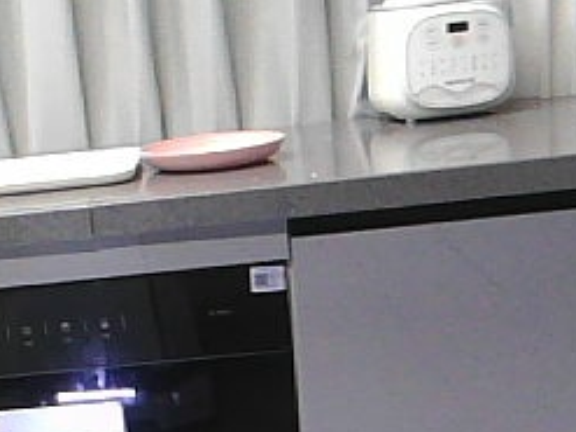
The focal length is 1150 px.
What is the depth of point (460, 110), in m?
1.709
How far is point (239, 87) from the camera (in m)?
1.928
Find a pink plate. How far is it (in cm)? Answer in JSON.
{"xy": [213, 150], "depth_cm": 146.0}
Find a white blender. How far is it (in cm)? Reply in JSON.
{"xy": [439, 57], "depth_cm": 167.6}
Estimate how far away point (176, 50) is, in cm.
192.1
